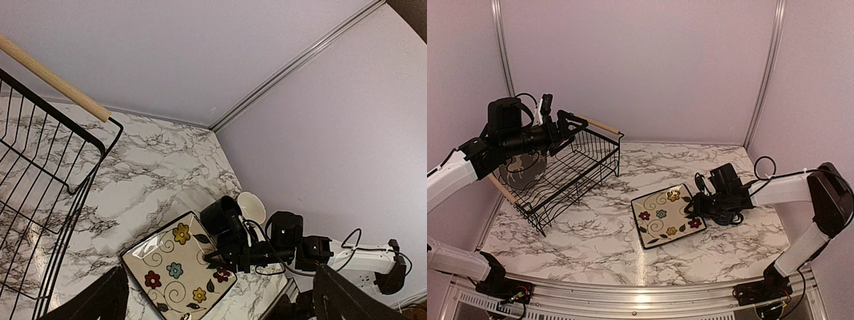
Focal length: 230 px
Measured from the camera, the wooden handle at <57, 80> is 0.25m away.
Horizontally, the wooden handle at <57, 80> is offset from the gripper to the left.
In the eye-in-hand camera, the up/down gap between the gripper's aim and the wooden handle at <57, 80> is 0.09m up.
